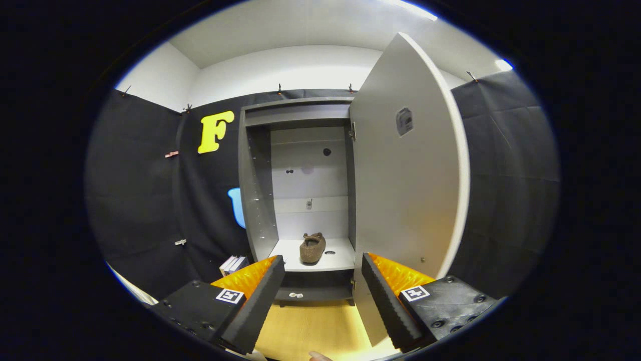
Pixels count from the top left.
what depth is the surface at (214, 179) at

87.6 cm

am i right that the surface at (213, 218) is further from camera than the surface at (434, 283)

yep

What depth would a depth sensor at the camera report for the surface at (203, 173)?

86.1 cm

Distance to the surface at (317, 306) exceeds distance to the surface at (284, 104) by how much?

10.9 cm

